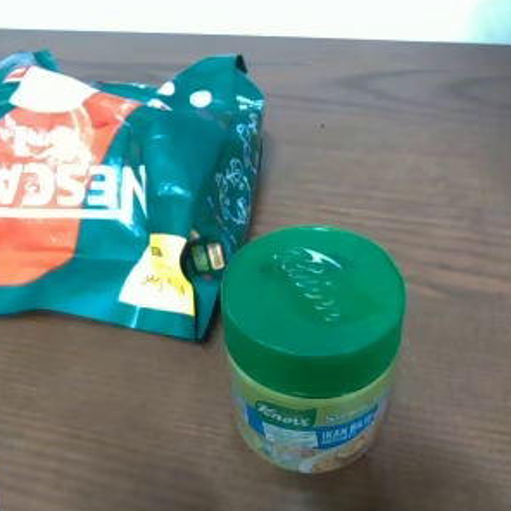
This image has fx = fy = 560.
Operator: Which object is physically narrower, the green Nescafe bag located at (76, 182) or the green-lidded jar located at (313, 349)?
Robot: the green-lidded jar
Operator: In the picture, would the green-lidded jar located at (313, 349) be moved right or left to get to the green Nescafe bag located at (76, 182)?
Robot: left
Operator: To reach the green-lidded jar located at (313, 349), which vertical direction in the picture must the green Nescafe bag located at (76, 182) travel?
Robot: down
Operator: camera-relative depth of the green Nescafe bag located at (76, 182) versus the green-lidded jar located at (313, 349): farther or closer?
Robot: farther
